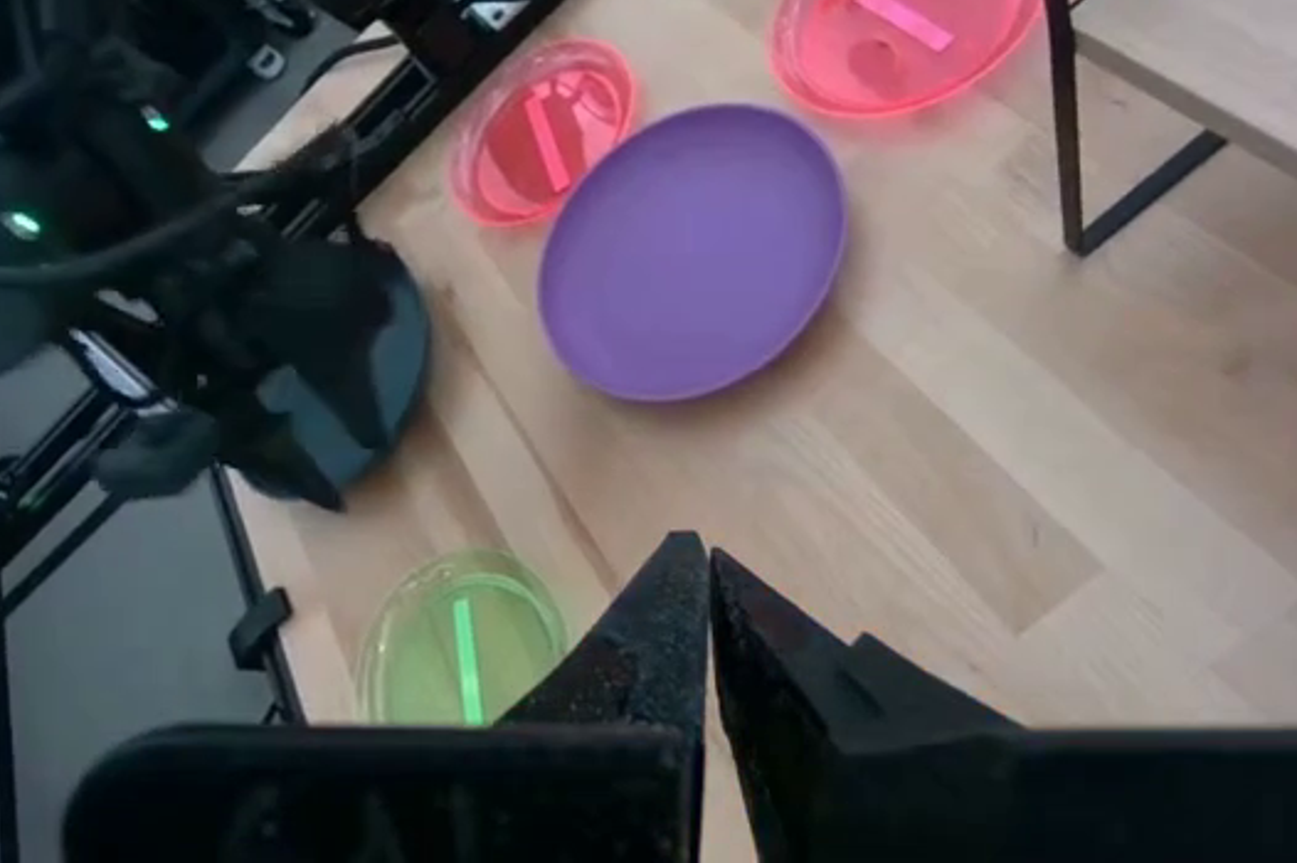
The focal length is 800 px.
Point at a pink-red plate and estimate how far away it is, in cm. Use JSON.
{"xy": [888, 40], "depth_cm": 47.4}
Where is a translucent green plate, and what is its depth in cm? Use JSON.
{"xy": [467, 642], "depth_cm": 47.8}
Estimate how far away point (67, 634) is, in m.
2.07
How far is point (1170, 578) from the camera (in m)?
0.33
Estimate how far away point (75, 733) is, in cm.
192.6
